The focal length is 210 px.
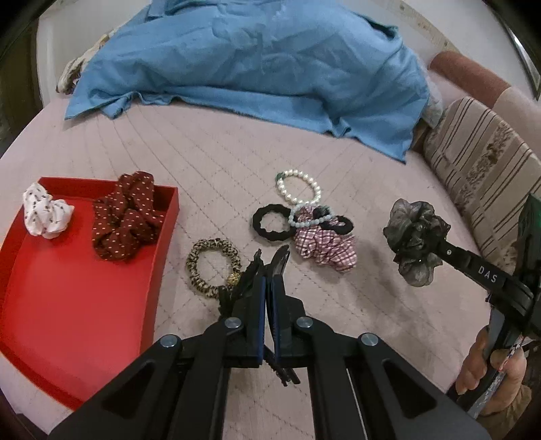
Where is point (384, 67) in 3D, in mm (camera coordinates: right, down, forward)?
(293, -404, 347)

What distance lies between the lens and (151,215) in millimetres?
173

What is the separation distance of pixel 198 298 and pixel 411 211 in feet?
0.790

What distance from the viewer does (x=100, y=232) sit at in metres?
0.149

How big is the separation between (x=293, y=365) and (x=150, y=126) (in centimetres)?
41.1

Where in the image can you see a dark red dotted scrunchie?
[124, 216]

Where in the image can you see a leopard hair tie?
[211,267]

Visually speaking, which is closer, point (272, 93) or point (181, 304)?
point (181, 304)

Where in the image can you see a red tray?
(67,321)

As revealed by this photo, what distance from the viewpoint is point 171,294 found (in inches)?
6.62

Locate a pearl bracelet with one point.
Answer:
(299, 190)

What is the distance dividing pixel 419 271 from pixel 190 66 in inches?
21.20

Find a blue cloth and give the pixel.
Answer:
(253, 68)

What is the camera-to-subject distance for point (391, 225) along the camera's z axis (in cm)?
20.6

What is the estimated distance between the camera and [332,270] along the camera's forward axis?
8.98 inches

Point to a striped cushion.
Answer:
(479,176)

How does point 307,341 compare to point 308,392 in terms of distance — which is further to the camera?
point 308,392

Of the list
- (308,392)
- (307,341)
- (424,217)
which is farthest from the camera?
(424,217)

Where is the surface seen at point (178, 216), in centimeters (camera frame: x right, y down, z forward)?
(-10.2, -1.1, 21.8)

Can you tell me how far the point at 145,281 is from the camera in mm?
165

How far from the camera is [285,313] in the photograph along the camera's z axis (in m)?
0.087

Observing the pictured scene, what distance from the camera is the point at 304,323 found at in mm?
78

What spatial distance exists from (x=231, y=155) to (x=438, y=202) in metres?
0.514
